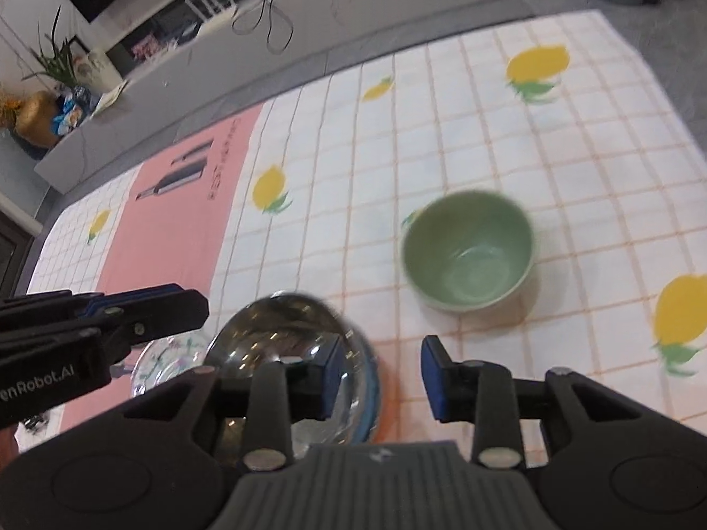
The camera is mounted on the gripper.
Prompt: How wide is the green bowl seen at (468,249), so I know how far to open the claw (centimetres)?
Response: 9.5

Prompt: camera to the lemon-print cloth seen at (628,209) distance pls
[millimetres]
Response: 294

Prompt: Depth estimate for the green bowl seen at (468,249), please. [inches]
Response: 12.5

